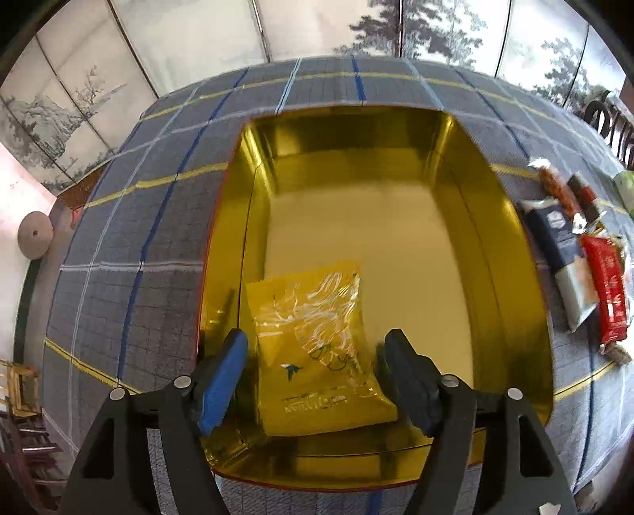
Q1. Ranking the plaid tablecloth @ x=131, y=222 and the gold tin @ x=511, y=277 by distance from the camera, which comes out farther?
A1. The more distant is the plaid tablecloth.

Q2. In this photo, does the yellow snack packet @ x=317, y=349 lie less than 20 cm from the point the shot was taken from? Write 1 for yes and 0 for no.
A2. 1

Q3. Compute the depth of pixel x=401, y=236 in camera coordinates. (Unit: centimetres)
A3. Its depth is about 16.5 cm.

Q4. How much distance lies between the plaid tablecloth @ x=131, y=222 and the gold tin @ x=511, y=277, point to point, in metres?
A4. Around 0.343 m, point to point.

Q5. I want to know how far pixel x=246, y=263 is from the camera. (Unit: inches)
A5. Close to 6.6 in.

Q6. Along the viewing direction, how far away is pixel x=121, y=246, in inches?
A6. Maybe 7.8 in.

